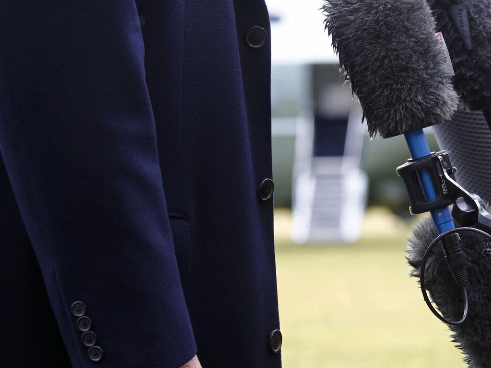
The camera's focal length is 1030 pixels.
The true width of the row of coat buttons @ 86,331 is 1.2 cm.
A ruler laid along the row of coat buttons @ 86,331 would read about 5.5 cm.
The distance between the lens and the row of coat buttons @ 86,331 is 90.2 cm.
